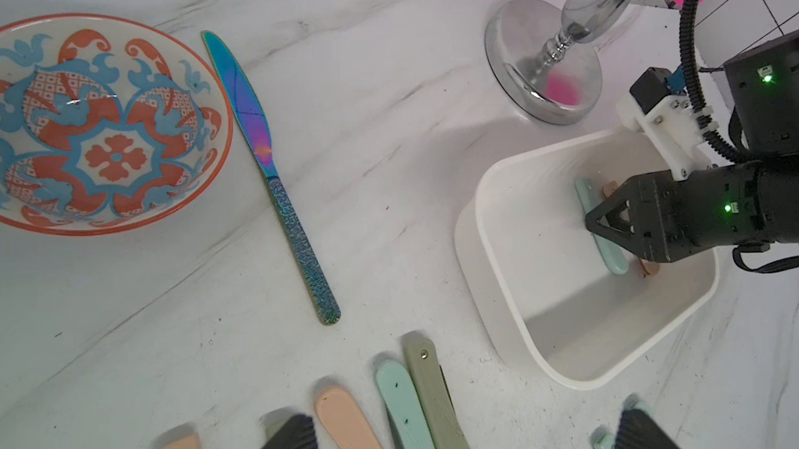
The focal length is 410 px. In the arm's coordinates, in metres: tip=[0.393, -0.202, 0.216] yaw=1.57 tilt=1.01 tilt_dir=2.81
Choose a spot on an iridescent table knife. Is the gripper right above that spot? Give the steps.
Iridescent table knife: pixel (268, 169)
Where the gripper would land: (304, 420)
Gap right in the picture ≈ -0.047 m
Gap up in the picture ≈ 0.149 m
Picture right, in the arm's axes = (cos(yaw), sin(yaw)) = (cos(1.57), sin(1.57)) = (0.001, 1.000)
Picture up, in the arm's axes = (-sin(yaw), cos(yaw)) = (-1.000, 0.001)
Move = gap right * picture right + gap up * picture up = -0.047 * (0.001, 1.000) + 0.149 * (-1.000, 0.001) = (-0.149, -0.047) m
New position = tip + move = (0.393, -0.202) + (-0.149, -0.047) = (0.244, -0.249) m
Length of the move = sqrt((-0.149)^2 + (-0.047)^2) = 0.156 m
Lined up (within 0.02 m)? 0.156 >= 0.02, so no
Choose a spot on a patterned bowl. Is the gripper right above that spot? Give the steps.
Patterned bowl: pixel (74, 123)
Where the gripper would land: (304, 420)
Gap right in the picture ≈ -0.156 m
Gap up in the picture ≈ 0.149 m
Picture right, in the arm's axes = (cos(yaw), sin(yaw)) = (cos(1.57), sin(1.57)) = (0.001, 1.000)
Picture up, in the arm's axes = (-sin(yaw), cos(yaw)) = (-1.000, 0.001)
Move = gap right * picture right + gap up * picture up = -0.156 * (0.001, 1.000) + 0.149 * (-1.000, 0.001) = (-0.149, -0.156) m
New position = tip + move = (0.393, -0.202) + (-0.149, -0.156) = (0.244, -0.358) m
Length of the move = sqrt((-0.149)^2 + (-0.156)^2) = 0.216 m
Lined up (within 0.02 m)? 0.216 >= 0.02, so no
